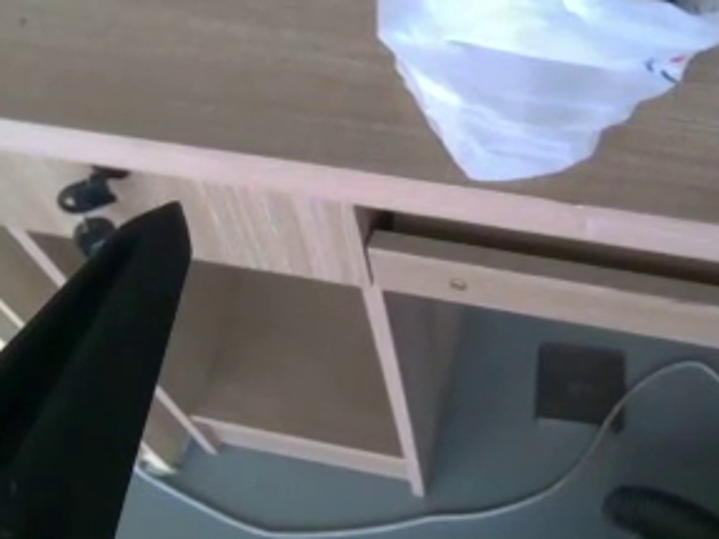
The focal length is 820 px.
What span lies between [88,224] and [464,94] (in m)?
0.262

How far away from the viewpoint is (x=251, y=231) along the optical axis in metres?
0.507

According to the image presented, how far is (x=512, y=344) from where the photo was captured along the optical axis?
3.572 ft

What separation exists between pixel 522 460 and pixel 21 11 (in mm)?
773

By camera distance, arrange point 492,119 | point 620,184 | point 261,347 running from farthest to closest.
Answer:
point 261,347, point 620,184, point 492,119

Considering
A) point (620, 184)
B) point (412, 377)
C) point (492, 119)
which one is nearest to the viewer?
point (492, 119)

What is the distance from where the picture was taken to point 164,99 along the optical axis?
432 millimetres

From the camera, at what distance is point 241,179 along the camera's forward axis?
424 mm

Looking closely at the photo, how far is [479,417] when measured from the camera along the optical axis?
1.049 meters

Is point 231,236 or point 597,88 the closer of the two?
point 597,88

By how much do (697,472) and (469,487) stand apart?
283 millimetres

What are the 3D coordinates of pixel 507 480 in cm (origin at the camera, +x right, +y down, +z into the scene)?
(18.7, 26.4, 100.7)

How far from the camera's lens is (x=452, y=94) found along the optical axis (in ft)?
1.094

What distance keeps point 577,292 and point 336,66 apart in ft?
0.625

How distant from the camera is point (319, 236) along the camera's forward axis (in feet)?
1.618

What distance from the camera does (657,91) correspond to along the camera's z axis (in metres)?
0.368

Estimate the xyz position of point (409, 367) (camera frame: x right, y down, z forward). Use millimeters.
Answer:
(47, 88, 725)

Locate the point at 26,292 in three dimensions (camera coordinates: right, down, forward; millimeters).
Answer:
(-278, 20, 709)

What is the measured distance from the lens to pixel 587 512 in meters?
0.976

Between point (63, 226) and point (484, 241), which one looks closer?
point (484, 241)

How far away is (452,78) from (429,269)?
7.33 inches

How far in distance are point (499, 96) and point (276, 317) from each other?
0.725 m
